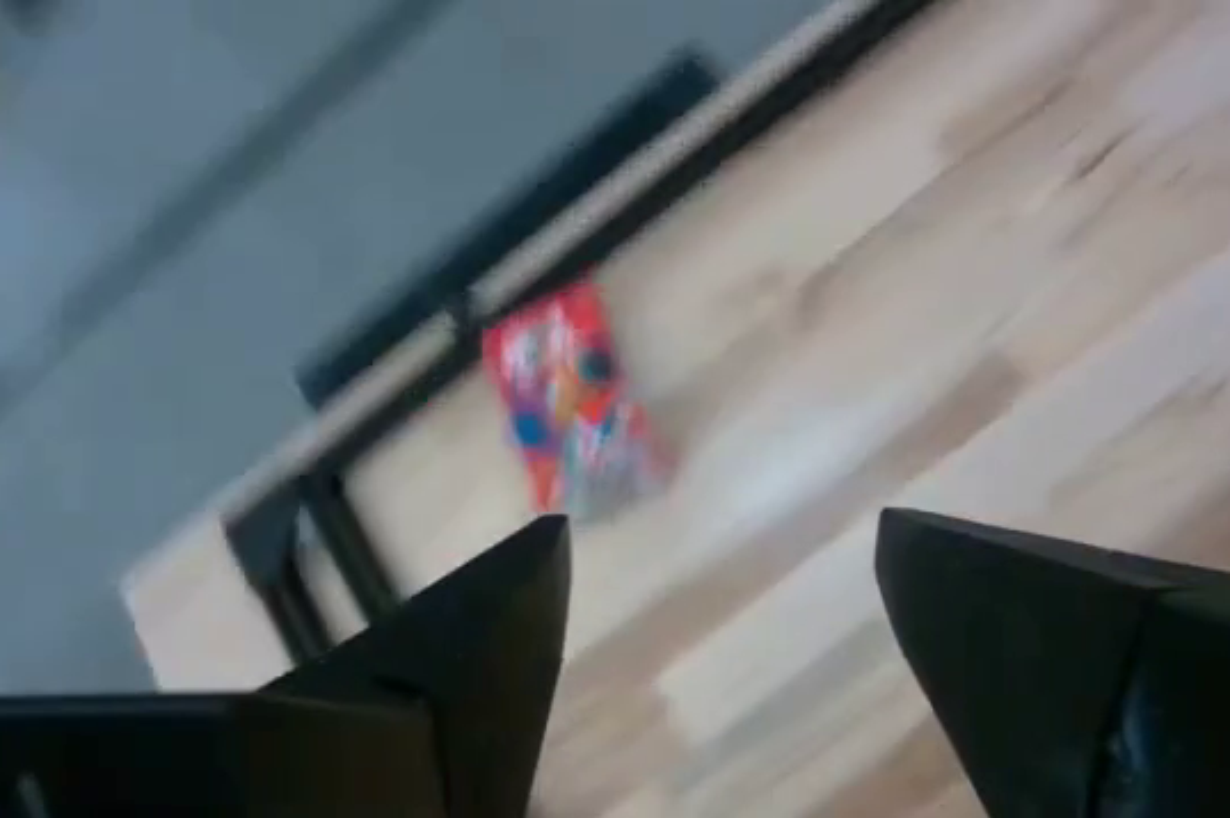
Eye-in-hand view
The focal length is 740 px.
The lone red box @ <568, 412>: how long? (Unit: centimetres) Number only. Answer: 13.4
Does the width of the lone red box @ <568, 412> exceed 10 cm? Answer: no
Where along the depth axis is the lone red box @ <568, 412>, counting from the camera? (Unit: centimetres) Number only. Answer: 42.7
